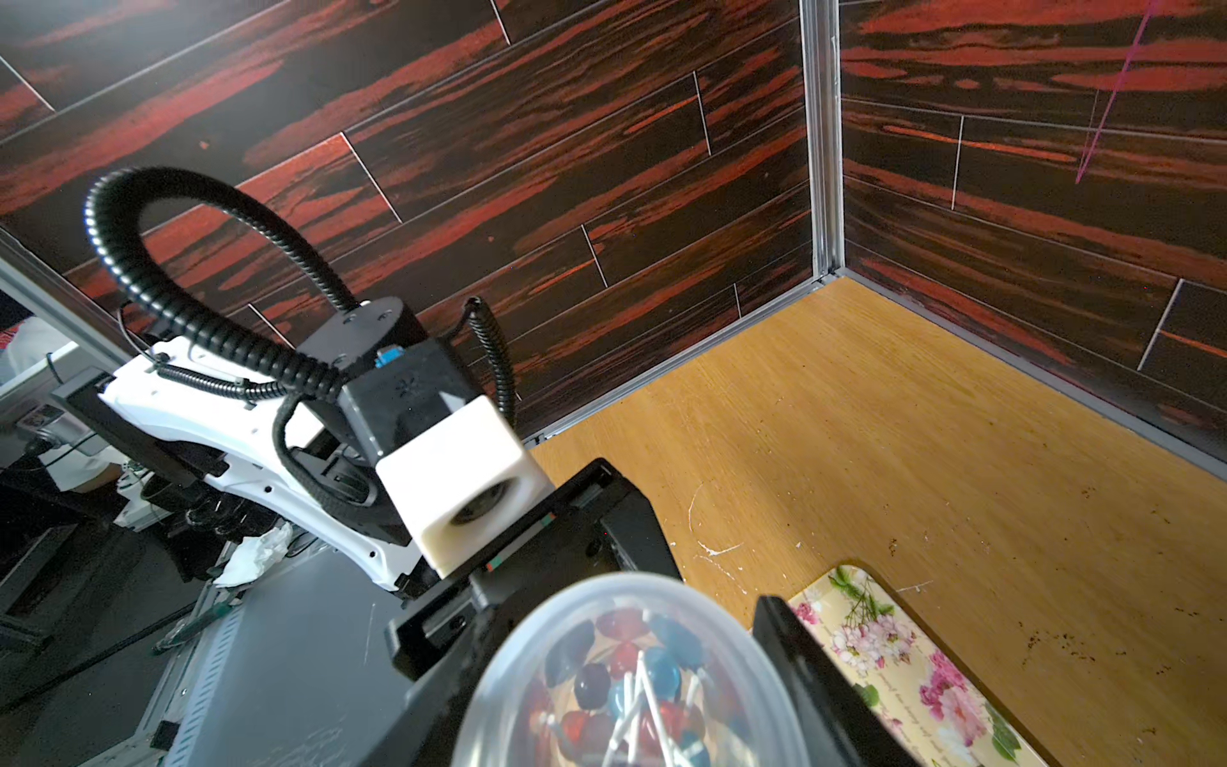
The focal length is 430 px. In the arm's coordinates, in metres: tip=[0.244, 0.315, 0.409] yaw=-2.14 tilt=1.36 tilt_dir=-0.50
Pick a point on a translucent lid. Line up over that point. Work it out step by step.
Translucent lid: pixel (692, 696)
Spot straight below the gripper: (624, 624)
Offset right in the picture ≈ 0.015 m
Offset up in the picture ≈ -0.016 m
Picture right, in the arm's axes = (cos(yaw), sin(yaw)) = (cos(-2.14), sin(-2.14)) = (-0.539, -0.842)
Picture up, in the arm's axes = (-sin(yaw), cos(yaw)) = (0.842, -0.539)
Move = offset right × picture right + offset up × picture up = 0.015 × (-0.539, -0.842) + (-0.016) × (0.842, -0.539) = (-0.022, -0.004) m
Target = tip + move = (0.244, 0.315) + (-0.022, -0.004) = (0.222, 0.311) m
Length of the move = √((-0.022)² + (-0.004)²) = 0.022 m
Lined up already (within 0.02 m)? 0.022 ≥ 0.02, so no
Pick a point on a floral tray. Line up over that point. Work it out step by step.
Floral tray: pixel (930, 707)
Spot straight below the gripper: (624, 624)
Offset right in the picture ≈ 0.139 m
Offset up in the picture ≈ 0.076 m (as if seen from straight overhead; perspective puts the point's pixel below the landing spot)
Picture right, in the arm's axes = (cos(yaw), sin(yaw)) = (cos(-2.14), sin(-2.14)) = (-0.539, -0.842)
Picture up, in the arm's axes = (-sin(yaw), cos(yaw)) = (0.842, -0.539)
Move = offset right × picture right + offset up × picture up = 0.139 × (-0.539, -0.842) + 0.076 × (0.842, -0.539) = (-0.011, -0.158) m
Target = tip + move = (0.244, 0.315) + (-0.011, -0.158) = (0.233, 0.157) m
Length of the move = √((-0.011)² + (-0.158)²) = 0.158 m
Lined up already (within 0.02 m)? 0.158 ≥ 0.02, so no
